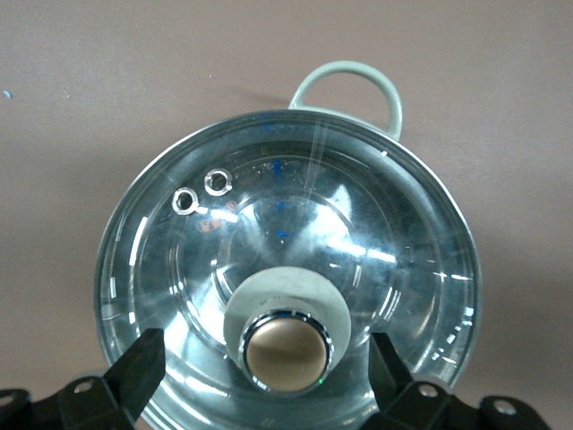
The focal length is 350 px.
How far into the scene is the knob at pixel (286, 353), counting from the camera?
162 mm
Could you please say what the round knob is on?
The round knob is on the clear glass lid.
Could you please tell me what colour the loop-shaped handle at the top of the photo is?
The loop-shaped handle is pale green.
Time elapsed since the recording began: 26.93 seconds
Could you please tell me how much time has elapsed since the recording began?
26.93 seconds have elapsed since the recording began.
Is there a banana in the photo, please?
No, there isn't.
